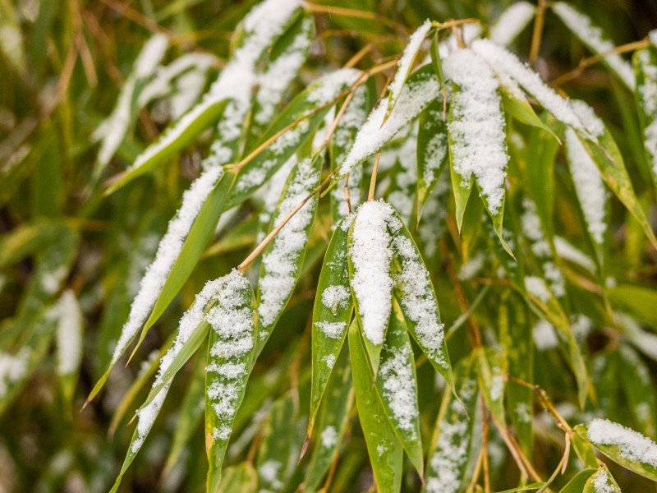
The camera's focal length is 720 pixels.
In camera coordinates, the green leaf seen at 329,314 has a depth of 291 mm.
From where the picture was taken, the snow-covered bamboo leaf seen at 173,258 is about 313 mm away.
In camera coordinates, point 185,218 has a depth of 319 mm.
